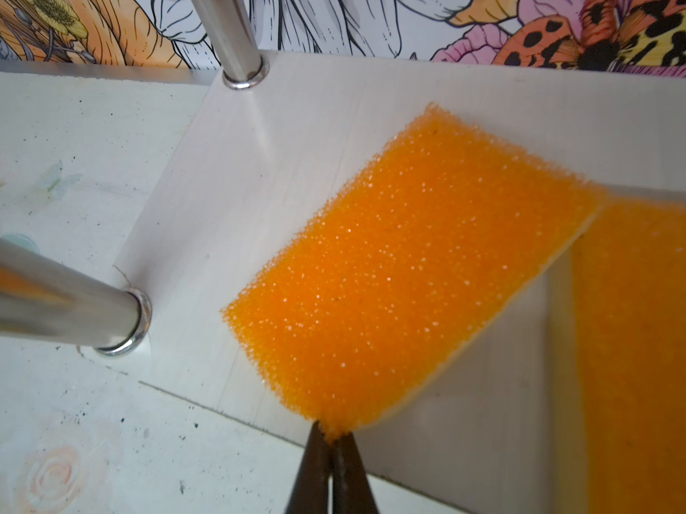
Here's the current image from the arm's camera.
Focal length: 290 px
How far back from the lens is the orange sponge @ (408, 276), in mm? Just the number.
102

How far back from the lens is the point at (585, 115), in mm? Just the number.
152

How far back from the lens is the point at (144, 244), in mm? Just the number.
149

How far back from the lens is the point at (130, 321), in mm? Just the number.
127

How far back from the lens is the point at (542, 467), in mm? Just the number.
100

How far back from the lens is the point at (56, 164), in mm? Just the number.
275

